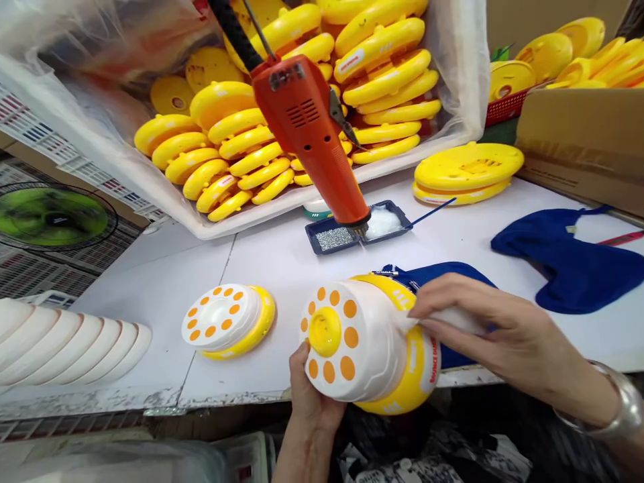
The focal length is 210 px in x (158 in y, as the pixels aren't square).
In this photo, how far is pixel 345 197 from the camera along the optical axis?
0.210m

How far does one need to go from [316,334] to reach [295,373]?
2.74 inches

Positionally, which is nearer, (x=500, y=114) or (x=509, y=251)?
(x=509, y=251)

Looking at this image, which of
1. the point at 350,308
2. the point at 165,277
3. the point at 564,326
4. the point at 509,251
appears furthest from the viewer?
the point at 165,277

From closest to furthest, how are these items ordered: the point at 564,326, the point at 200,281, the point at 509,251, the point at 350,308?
1. the point at 350,308
2. the point at 564,326
3. the point at 509,251
4. the point at 200,281

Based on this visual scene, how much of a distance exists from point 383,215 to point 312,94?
398 mm

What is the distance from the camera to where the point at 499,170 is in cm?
40.5

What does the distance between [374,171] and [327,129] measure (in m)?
0.427

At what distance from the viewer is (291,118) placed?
0.474 ft

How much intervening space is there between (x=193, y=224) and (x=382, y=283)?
23.67 inches

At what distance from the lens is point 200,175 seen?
542 mm

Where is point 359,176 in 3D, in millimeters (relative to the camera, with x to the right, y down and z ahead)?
(96, -223, 549)

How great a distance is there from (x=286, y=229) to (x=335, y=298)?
46.9 cm

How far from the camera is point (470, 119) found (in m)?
0.481

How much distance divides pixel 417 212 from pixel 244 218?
479 mm

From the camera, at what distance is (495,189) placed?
0.445 meters

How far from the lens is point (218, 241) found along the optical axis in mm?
781

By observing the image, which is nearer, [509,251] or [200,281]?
[509,251]

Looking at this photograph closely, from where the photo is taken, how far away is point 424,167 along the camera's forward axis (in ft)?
1.615

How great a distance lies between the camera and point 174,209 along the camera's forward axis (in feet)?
1.880

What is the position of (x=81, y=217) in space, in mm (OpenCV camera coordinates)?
(-1375, -180, 1135)

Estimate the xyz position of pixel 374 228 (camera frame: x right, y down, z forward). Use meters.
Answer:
(0.121, -0.039, 0.492)

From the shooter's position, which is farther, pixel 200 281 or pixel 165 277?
pixel 165 277
